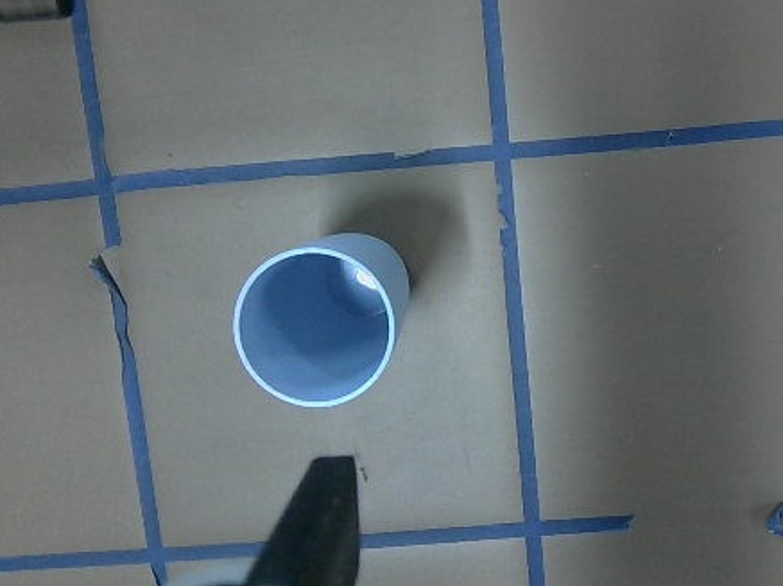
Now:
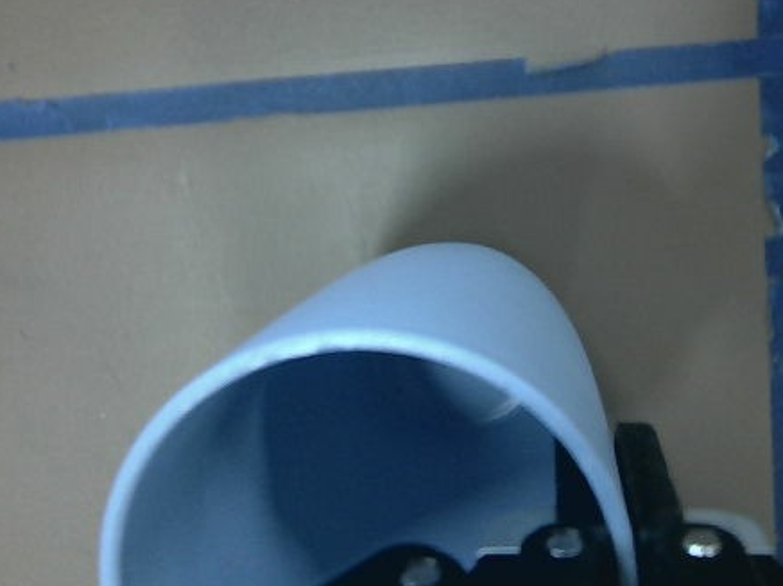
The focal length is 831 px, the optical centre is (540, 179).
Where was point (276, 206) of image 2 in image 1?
[285, 216]
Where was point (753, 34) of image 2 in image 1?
[490, 141]
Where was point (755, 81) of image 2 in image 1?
[492, 162]
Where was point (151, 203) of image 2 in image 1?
[229, 215]
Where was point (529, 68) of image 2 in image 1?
[396, 156]
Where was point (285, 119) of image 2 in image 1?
[290, 178]
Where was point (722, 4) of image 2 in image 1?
[477, 129]
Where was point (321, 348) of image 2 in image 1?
[304, 254]
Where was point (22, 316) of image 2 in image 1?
[168, 266]
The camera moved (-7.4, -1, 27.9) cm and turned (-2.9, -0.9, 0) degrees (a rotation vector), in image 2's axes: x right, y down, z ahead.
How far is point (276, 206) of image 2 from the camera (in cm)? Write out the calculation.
Match in image 1: (285, 216)
Lens distortion: small
Corrected for the turn = (285, 216) rotated by (2.9, 0.9, 0) degrees = (299, 174)
Disparity in y = 174 − 206 = -32 px
Pixels from centre = 174 − 179 = -5 px
Depth = (focal length × move down − pixels from centre × move ahead) ÷ disparity = (831 × (-1) − (-5) × 27.9) ÷ (-32) = (-831 − (-139.5)) ÷ (-32) = -691.5 ÷ (-32) = 21.6 cm
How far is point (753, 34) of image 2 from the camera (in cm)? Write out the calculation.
Match in image 1: (490, 141)
Lens distortion: small
Corrected for the turn = (490, 141) rotated by (2.9, 0.9, 0) degrees = (503, 99)
Disparity in x = 503 − 753 = -250 px
Pixels from centre = 503 − 540 = -37 px
Depth = (focal length × move right − pixels from centre × move ahead) ÷ disparity = (831 × (-7.4) − (-37) × 27.9) ÷ (-250) = (-6149.4 − (-1032.3)) ÷ (-250) = -5117.1 ÷ (-250) = 20.5 cm
